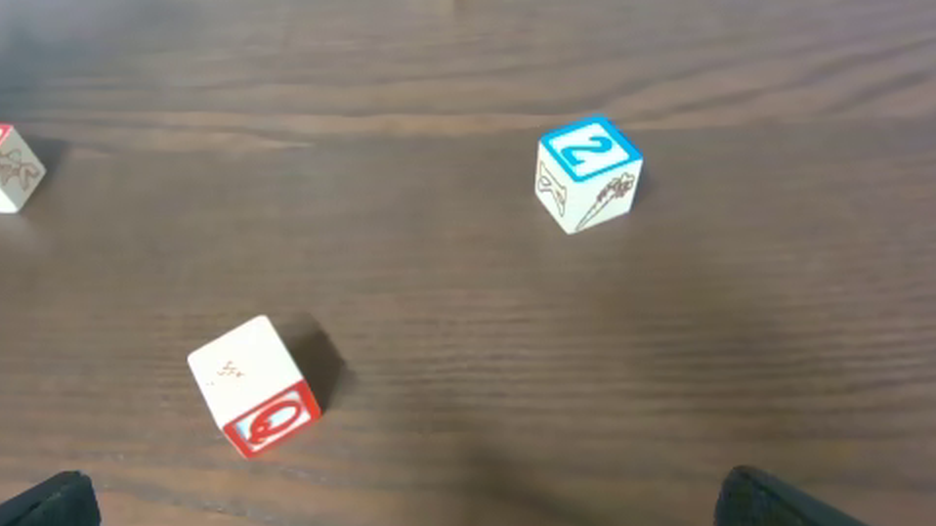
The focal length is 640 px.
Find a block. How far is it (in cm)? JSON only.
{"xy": [589, 169], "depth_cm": 23.7}
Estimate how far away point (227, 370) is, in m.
0.209
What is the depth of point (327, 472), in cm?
21.3
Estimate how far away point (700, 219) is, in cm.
25.6
